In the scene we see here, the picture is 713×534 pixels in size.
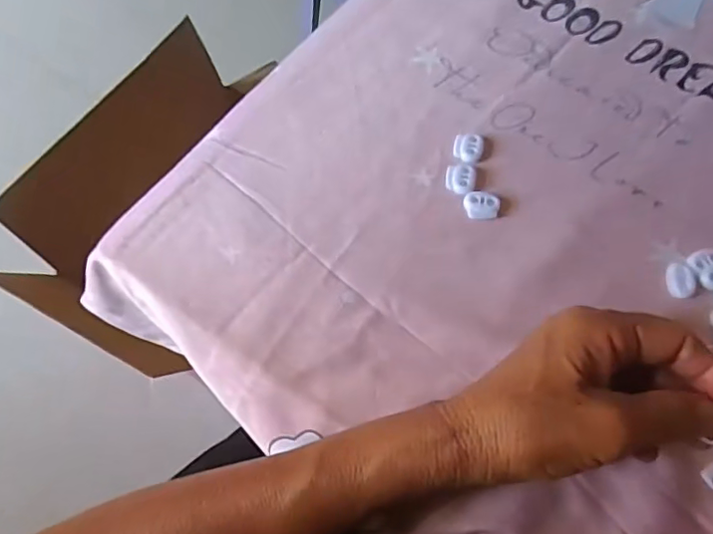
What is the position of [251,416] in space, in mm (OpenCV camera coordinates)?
(-58, 83, 308)

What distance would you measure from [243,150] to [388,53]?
133 mm

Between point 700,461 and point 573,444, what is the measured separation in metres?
0.11

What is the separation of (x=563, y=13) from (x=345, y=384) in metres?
0.33

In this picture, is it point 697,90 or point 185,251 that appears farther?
point 697,90

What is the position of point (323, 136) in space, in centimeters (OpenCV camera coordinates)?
(-2.2, -8.8, 37.9)

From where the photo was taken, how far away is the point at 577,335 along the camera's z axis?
0.25m

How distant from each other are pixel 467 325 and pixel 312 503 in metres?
0.13

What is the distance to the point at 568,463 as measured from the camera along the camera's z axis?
0.756 feet

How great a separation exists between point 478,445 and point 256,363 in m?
0.13

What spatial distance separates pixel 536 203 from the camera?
355 millimetres

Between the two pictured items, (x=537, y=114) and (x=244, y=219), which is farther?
(x=537, y=114)

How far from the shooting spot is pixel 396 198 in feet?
1.18

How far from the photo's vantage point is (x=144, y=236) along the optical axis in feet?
1.13

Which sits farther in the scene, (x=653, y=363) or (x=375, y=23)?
(x=375, y=23)

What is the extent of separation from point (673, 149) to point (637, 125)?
0.03 m

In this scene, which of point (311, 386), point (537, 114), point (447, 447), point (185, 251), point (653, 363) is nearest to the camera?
point (447, 447)

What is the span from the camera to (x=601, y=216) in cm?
35.5

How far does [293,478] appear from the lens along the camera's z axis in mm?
240

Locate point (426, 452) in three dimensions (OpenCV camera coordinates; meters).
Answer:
(0.029, 0.079, 0.237)

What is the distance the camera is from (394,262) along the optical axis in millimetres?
338

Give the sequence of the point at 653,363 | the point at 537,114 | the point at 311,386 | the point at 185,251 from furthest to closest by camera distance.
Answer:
the point at 537,114 > the point at 185,251 > the point at 311,386 > the point at 653,363

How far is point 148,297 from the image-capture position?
0.33 meters
